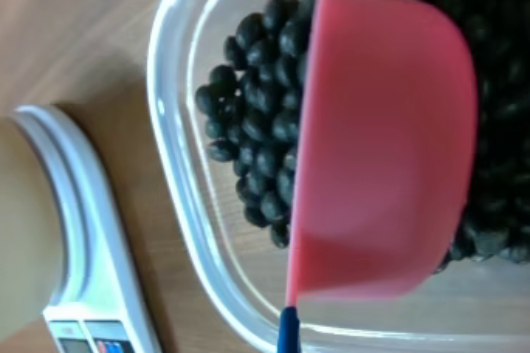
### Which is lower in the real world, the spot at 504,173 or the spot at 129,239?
The spot at 129,239 is lower.

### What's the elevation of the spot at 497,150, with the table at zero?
Its height is 2.7cm.

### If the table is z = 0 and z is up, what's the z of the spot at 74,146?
Its height is 1.9cm.

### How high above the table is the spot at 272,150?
It's 5.9cm up.

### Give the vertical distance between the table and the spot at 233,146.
Its height is 5.9cm.

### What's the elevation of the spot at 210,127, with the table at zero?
Its height is 6.3cm.

